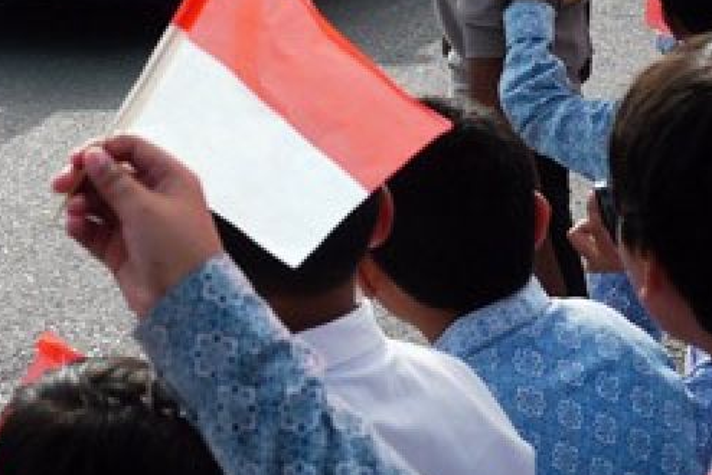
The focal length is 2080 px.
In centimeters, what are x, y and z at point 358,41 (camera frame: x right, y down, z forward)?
(1, -76, 808)

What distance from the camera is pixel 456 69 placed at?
3.90 meters

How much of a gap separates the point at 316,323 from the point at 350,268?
2.8 inches

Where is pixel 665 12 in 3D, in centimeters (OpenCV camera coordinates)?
(50, -37, 340)

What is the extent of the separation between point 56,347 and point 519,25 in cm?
126

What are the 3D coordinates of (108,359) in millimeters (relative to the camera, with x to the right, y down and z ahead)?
(-242, 119, 2042)

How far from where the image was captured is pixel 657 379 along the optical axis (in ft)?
8.39

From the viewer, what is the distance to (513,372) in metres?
2.56

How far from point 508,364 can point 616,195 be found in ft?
1.91

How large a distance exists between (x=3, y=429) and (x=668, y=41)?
7.83 ft

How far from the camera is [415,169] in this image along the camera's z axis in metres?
2.71

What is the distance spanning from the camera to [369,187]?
179 cm

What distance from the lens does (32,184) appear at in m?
6.22

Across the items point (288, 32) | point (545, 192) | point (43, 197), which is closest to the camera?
point (288, 32)

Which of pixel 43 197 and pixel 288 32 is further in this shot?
pixel 43 197

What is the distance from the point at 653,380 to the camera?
100 inches

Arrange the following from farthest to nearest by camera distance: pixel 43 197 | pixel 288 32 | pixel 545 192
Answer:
pixel 43 197 > pixel 545 192 > pixel 288 32

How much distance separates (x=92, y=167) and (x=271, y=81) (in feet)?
1.21

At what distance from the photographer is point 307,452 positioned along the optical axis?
1.48 m

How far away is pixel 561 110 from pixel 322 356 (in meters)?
1.20

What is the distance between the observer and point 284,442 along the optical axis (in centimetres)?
148

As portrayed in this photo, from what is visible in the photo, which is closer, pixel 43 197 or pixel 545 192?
pixel 545 192

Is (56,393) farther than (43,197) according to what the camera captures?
No
